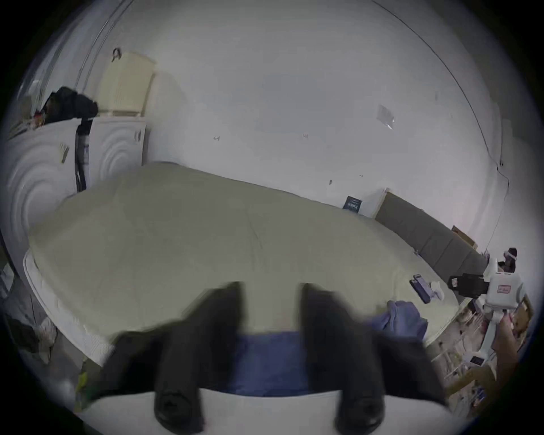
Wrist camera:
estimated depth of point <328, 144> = 45.0in.
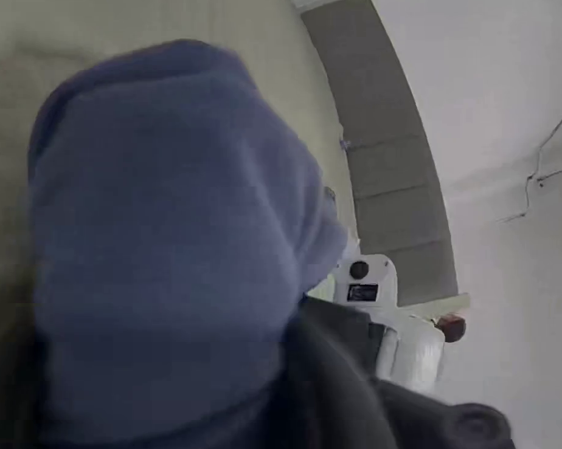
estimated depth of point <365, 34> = 44.2in.
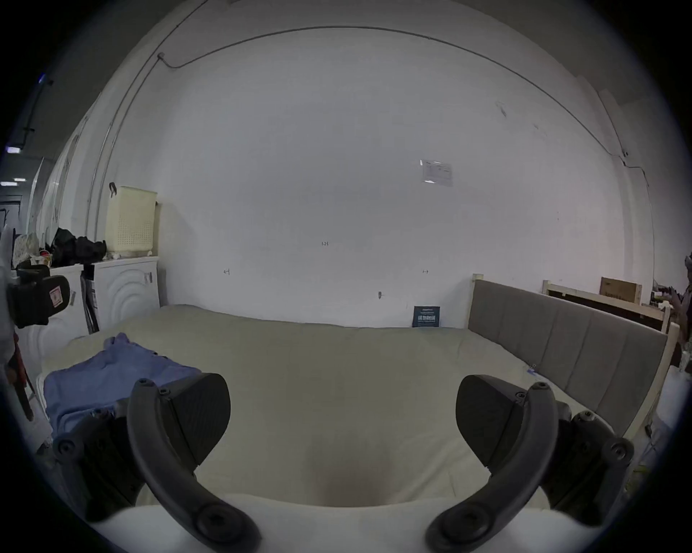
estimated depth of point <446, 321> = 47.4in.
